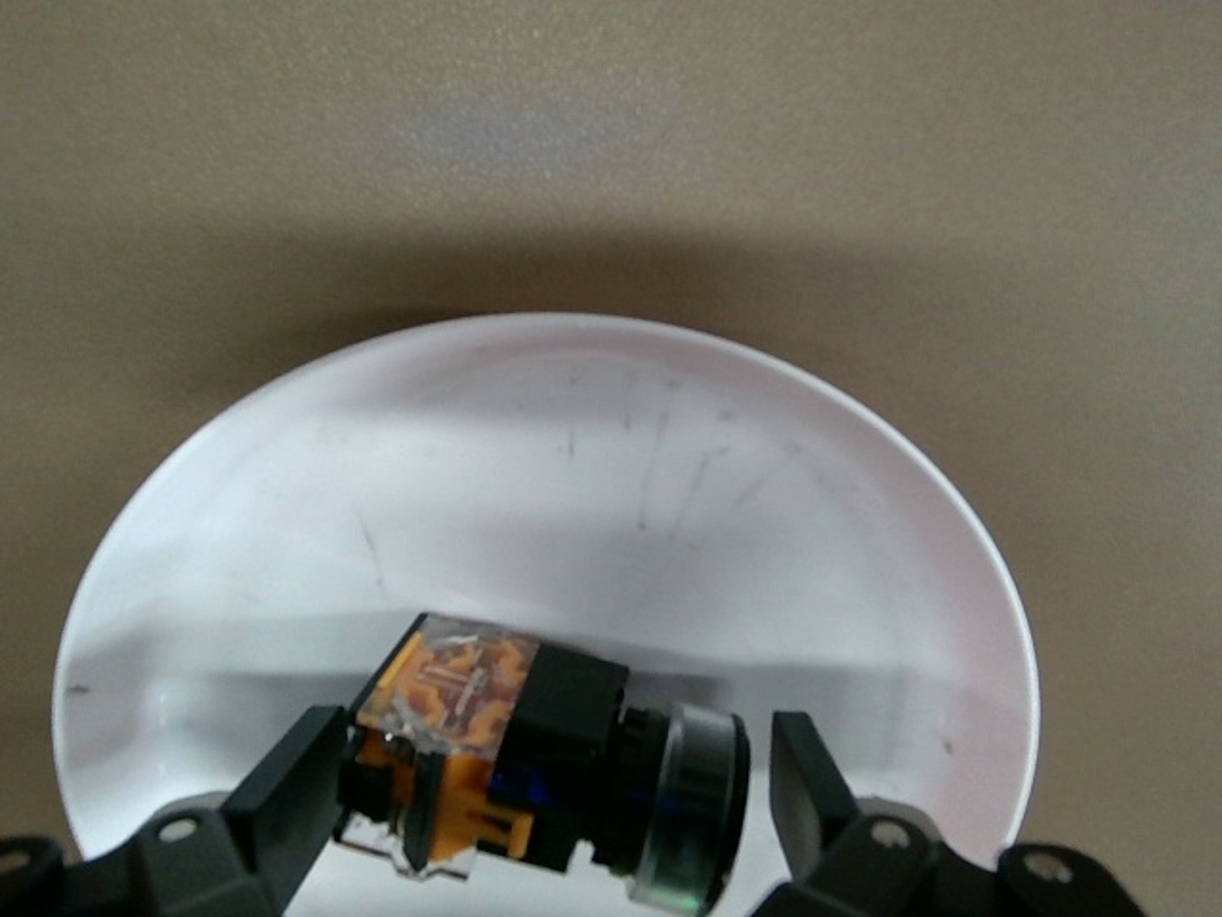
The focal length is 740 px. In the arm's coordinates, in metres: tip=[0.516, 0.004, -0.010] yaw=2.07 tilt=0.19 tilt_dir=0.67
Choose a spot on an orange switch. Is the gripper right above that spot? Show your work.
Orange switch: at (533, 755)
Going straight down, the gripper lands at: (566, 731)
Offset right in the image ≈ -0.005 m
Offset up in the image ≈ 0.023 m (measured in the arm's xy plane; from this camera angle, the point appears below the landing spot)
Image right, in the arm's axes = (cos(yaw), sin(yaw)) = (cos(2.07), sin(2.07)) = (-0.479, 0.878)
Image up, in the arm's axes = (-sin(yaw), cos(yaw)) = (-0.878, -0.479)
Move = offset right * image right + offset up * image up = -0.005 * (-0.479, 0.878) + 0.023 * (-0.878, -0.479) = (-0.018, -0.015) m
New position = tip + move = (0.516, 0.004) + (-0.018, -0.015) = (0.498, -0.011) m
Distance to move = sqrt((-0.018)^2 + (-0.015)^2) = 0.023 m
Lined up (within 0.02 m)? 0.023 >= 0.02, so no
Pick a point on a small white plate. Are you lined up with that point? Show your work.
Small white plate: at (573, 459)
Going straight down, the gripper lands at: (566, 731)
Offset right in the image ≈ 0.004 m
Offset up in the image ≈ 0.065 m
Image right, in the arm's axes = (cos(yaw), sin(yaw)) = (cos(2.07), sin(2.07)) = (-0.479, 0.878)
Image up, in the arm's axes = (-sin(yaw), cos(yaw)) = (-0.878, -0.479)
Move = offset right * image right + offset up * image up = 0.004 * (-0.479, 0.878) + 0.065 * (-0.878, -0.479) = (-0.059, -0.028) m
New position = tip + move = (0.516, 0.004) + (-0.059, -0.028) = (0.457, -0.024) m
Distance to move = sqrt((-0.059)^2 + (-0.028)^2) = 0.065 m
Lined up (within 0.02 m)? 0.065 >= 0.02, so no
